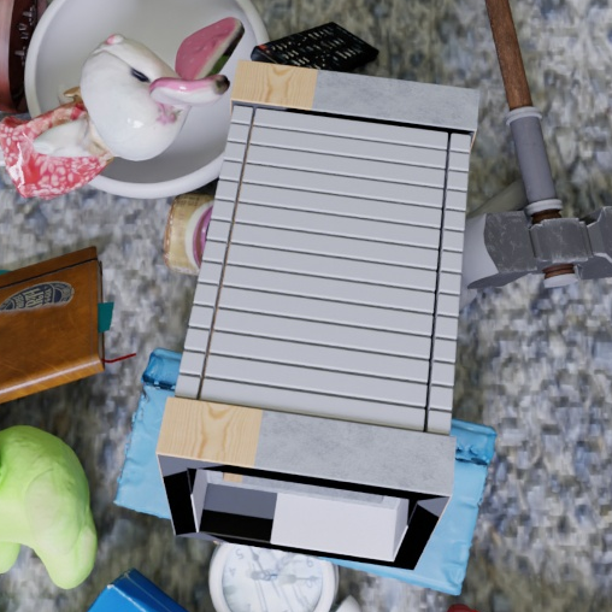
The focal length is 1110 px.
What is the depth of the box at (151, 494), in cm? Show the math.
Edges: (130, 429), (478, 513)
Real span ~ 23.7 cm
Span in the image = sqrt((478 - 130)**2 + (513 - 429)**2) = 358 px
Depth = focal length * real span / span in the image = 1110 * 23.7 / 358 = 73.5 cm
